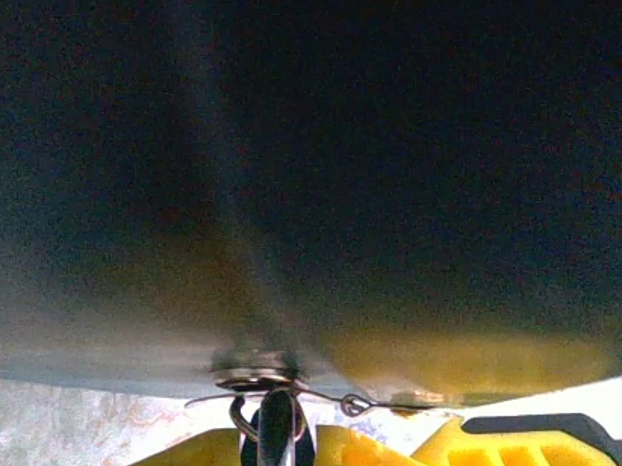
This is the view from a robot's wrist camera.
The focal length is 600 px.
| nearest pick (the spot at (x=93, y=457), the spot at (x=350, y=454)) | The spot at (x=350, y=454) |
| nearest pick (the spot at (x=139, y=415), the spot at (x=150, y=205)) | The spot at (x=150, y=205) |
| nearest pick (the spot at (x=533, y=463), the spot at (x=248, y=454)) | The spot at (x=248, y=454) |
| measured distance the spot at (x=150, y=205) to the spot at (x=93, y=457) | 0.110 m |
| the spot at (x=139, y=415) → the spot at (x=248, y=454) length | 0.091 m |
